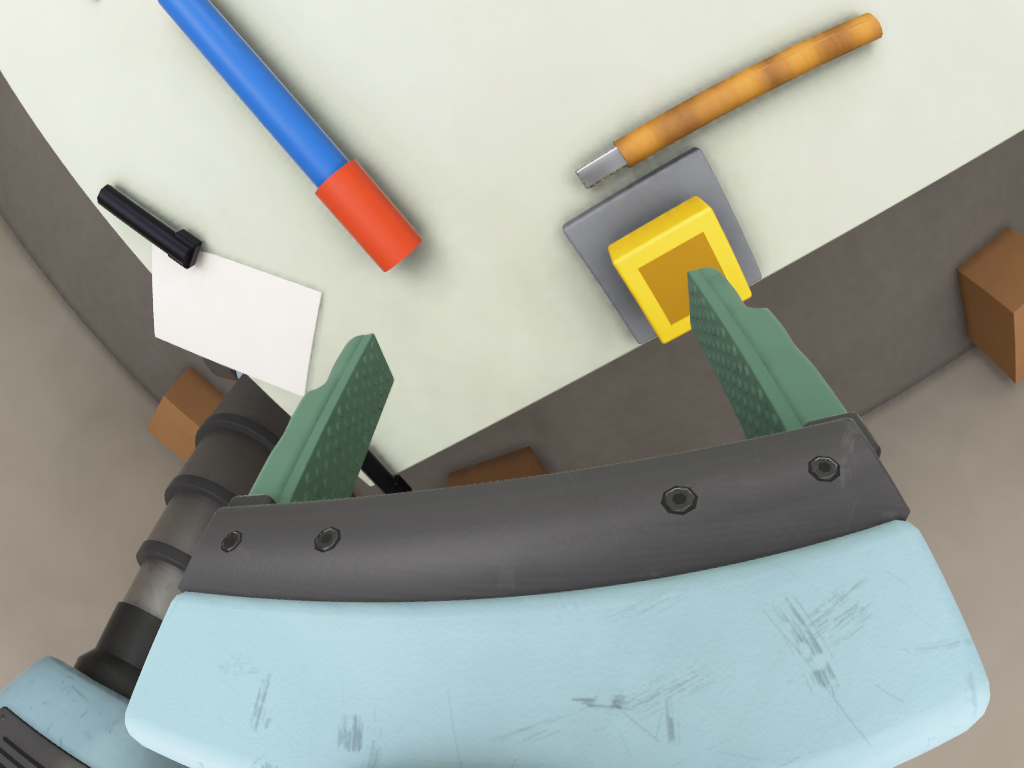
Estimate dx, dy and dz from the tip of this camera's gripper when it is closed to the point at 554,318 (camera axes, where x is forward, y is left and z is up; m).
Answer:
(0.135, -0.019, 0.021)

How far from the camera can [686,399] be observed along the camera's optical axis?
1.251 metres

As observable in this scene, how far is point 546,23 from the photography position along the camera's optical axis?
189 millimetres

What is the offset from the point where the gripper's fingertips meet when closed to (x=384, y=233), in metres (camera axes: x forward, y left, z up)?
(0.082, 0.071, 0.059)

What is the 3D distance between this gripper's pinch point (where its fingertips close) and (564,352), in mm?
151

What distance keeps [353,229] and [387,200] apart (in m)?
0.023

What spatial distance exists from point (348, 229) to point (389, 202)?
0.026 meters

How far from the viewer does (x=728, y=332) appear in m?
0.107

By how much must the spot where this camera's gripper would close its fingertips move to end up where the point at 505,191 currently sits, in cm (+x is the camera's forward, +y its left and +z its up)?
(9.1, 0.9, 8.4)

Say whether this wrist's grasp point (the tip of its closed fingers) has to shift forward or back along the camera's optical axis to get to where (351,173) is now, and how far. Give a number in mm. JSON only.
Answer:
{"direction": "forward", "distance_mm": 68}

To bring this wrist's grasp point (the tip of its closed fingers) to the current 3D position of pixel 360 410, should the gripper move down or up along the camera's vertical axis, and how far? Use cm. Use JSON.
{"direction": "down", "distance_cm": 2.6}

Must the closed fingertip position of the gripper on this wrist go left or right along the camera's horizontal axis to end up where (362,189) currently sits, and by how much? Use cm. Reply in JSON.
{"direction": "left", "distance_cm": 8.2}

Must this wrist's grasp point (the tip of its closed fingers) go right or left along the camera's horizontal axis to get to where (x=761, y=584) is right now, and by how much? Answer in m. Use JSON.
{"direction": "right", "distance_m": 0.021}

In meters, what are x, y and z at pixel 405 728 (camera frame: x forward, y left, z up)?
(0.040, 0.011, -0.036)

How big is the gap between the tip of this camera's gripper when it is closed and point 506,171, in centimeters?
12.6

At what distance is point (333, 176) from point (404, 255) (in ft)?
0.183

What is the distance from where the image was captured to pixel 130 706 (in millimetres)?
44

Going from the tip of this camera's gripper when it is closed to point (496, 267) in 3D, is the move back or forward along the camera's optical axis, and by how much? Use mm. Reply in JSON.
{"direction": "forward", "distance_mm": 118}

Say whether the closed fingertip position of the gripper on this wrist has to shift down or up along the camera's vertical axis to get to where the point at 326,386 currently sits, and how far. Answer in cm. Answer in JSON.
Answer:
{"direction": "down", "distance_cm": 1.9}

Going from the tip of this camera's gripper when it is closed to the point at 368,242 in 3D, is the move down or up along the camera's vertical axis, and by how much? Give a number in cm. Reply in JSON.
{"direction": "up", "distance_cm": 5.5}
